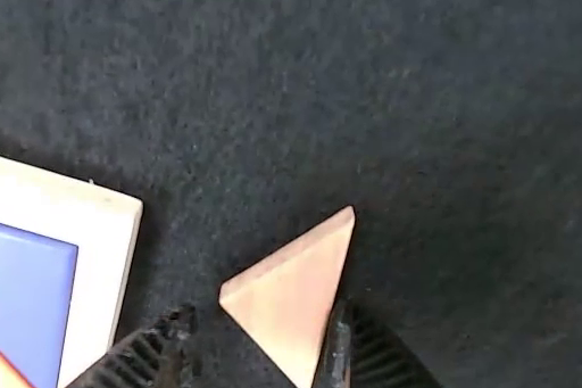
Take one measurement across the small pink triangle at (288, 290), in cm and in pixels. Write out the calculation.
True span ~ 2.3 cm
Edge pixels: (235, 276), (332, 302)
Span in pixels = sqrt((332 - 235)**2 + (302 - 276)**2) = 100 px
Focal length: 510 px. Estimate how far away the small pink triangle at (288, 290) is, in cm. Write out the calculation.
Depth = focal length * true span / span in pixels = 510 * 2.3 / 100 = 11.7 cm
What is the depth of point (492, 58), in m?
0.095
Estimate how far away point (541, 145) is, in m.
0.103
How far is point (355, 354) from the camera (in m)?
0.108
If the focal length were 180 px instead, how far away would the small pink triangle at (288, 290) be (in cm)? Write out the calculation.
Depth = focal length * true span / span in pixels = 180 * 2.3 / 100 = 4.1 cm
